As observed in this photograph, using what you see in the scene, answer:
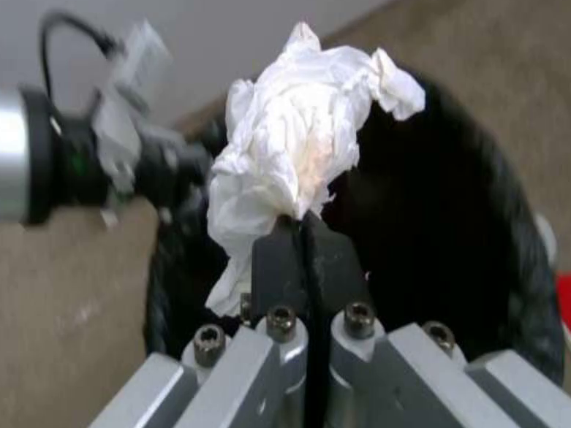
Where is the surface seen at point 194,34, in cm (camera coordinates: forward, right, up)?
(82.1, -21.1, 31.3)

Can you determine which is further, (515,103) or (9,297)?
(515,103)

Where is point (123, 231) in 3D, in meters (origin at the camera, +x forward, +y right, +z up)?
(0.778, -0.365, -0.028)

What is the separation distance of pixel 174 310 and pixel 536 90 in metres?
1.08

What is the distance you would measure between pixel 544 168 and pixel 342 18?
0.61 m

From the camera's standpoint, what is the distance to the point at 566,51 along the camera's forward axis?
1068mm

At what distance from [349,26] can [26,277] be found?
1.00 meters

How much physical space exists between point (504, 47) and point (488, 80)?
14.0cm

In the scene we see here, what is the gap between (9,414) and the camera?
0.59 meters

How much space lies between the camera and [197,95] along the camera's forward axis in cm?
90.2

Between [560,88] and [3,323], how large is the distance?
1.39 m

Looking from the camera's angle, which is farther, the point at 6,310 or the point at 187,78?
the point at 187,78

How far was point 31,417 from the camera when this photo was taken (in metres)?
0.58

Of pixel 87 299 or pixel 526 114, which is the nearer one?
pixel 87 299

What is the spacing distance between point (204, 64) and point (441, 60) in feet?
2.23

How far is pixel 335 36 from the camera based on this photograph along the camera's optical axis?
1.10 metres

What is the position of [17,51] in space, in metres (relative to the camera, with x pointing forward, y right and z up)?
(0.619, -0.484, 0.221)

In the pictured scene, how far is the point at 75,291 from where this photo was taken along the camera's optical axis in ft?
2.31

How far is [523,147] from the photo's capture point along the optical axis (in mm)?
883

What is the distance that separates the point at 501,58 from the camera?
105.9 cm

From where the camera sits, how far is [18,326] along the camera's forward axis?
0.67 metres
